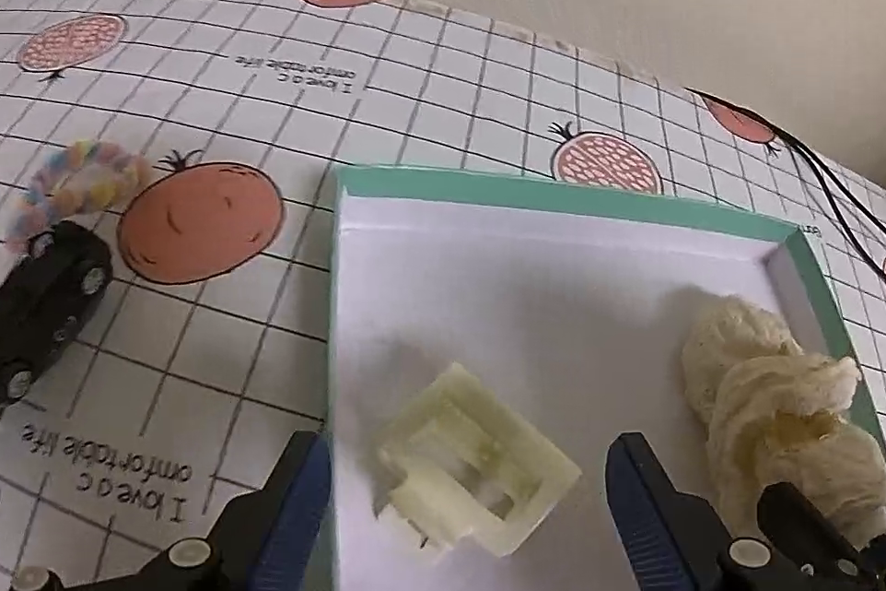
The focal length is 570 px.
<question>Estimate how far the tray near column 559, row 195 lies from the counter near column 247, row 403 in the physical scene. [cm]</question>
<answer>14.7</answer>
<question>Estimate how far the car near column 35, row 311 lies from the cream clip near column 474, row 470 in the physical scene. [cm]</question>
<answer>15.3</answer>
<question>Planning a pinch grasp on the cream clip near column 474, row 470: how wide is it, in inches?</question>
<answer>2.1</answer>
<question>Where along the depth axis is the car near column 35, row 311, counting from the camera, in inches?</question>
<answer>5.9</answer>
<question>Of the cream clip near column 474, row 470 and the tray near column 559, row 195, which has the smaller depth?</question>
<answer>cream clip</answer>
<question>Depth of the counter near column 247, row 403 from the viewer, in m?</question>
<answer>0.180</answer>
